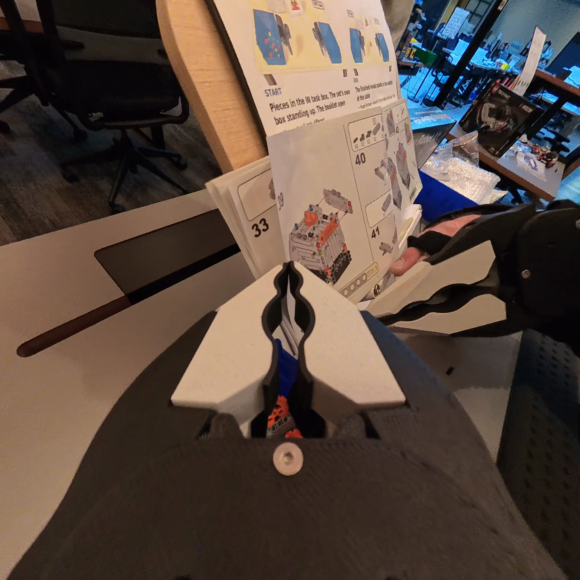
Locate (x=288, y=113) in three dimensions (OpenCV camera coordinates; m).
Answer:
(-0.001, -0.109, 0.150)

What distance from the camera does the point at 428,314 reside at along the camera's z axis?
0.590ft

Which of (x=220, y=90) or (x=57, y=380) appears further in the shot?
(x=57, y=380)

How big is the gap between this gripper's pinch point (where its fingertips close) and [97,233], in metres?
0.389

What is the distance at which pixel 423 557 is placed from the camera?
38mm

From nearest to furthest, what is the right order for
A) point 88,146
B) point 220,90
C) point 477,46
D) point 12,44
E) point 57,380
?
point 220,90, point 57,380, point 12,44, point 477,46, point 88,146

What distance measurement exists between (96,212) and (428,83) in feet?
19.609

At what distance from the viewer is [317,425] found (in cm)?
27.6

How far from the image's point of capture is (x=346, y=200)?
0.183 meters

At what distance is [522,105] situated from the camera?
1364mm

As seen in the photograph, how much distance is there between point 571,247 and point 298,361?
210 mm

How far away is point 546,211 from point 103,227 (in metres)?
0.526

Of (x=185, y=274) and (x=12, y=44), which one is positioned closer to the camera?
(x=185, y=274)

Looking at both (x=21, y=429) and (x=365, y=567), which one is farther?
(x=21, y=429)

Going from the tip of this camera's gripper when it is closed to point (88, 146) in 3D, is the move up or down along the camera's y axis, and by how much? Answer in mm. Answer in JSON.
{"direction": "up", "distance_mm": 917}

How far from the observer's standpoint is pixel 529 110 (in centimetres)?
133.1

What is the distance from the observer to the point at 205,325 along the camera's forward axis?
0.088m

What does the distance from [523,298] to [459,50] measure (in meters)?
6.677

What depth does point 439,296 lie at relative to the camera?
0.659 ft

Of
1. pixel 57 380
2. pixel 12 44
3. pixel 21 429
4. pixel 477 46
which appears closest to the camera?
pixel 21 429

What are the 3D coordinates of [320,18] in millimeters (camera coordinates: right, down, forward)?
(22, -199, 179)

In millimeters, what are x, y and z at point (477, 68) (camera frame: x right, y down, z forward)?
(3407, -4021, 4416)

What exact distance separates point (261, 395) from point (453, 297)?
186mm

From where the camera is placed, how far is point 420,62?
9.714 feet

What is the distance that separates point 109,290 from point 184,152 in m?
1.921

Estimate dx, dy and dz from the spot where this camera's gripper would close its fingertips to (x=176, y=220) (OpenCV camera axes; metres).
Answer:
(-0.206, -0.110, 0.291)

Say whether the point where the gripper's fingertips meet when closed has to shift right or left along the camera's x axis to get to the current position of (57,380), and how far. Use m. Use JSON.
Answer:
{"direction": "left", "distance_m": 0.252}
